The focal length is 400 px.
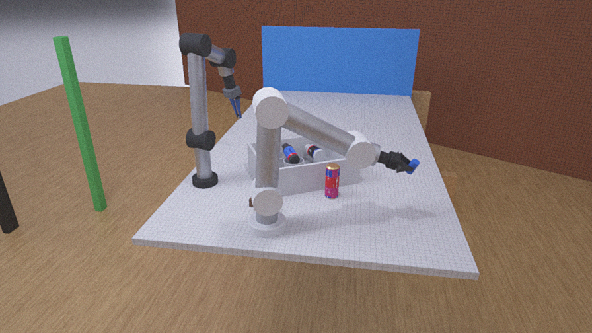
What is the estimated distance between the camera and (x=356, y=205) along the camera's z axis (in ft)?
4.912

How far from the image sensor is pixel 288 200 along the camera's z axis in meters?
1.526

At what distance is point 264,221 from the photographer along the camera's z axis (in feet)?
4.286

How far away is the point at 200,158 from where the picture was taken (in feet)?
5.152

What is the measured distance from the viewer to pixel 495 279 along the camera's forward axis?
2256mm

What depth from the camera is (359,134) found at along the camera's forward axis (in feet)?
4.358

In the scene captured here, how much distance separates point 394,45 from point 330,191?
166.5 centimetres

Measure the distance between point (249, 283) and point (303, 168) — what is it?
3.215 ft

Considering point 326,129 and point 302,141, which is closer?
point 326,129

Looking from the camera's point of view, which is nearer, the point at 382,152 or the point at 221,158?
the point at 382,152

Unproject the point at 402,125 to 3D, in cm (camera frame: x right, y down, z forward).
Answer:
(62.0, -24.1, 232.3)

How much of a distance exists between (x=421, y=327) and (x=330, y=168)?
1026 millimetres

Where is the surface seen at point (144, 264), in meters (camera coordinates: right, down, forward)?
(-0.900, 0.582, 2.358)

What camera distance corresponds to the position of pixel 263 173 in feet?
4.052

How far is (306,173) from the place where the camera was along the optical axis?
154.8cm

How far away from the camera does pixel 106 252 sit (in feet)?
8.086

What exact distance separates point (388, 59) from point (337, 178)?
1.626 metres

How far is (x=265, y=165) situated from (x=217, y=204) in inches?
14.71

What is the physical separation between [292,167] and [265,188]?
287 mm

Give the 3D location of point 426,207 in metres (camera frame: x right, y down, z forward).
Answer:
(0.488, 0.152, 1.486)

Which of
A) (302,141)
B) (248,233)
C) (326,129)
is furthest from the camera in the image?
(302,141)

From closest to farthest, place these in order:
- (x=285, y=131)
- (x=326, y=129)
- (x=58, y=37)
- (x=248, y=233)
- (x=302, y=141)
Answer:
(x=326, y=129)
(x=248, y=233)
(x=302, y=141)
(x=285, y=131)
(x=58, y=37)

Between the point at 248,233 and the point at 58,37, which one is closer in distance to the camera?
the point at 248,233
